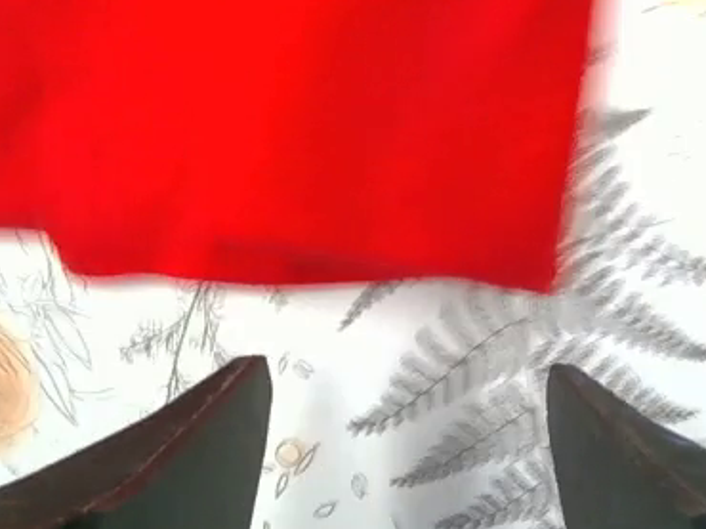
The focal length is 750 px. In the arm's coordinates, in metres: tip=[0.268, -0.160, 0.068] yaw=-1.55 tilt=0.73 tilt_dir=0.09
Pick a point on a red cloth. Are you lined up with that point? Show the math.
Red cloth: pixel (250, 52)
Going straight down, the gripper lands at: (422, 324)
Gap right in the picture ≈ -0.042 m
Gap up in the picture ≈ 0.070 m
Picture right, in the arm's axes = (cos(yaw), sin(yaw)) = (cos(-1.55), sin(-1.55)) = (0.021, -1.000)
Picture up, in the arm's axes = (-sin(yaw), cos(yaw)) = (1.000, 0.021)
Move = gap right × picture right + gap up × picture up = -0.042 × (0.021, -1.000) + 0.070 × (1.000, 0.021) = (0.069, 0.043) m
Target = tip + move = (0.268, -0.160) + (0.069, 0.043) = (0.337, -0.117) m
Length of the move = √(0.069² + 0.043²) = 0.081 m
Lined up (within 0.02 m)? 0.081 ≥ 0.02, so no
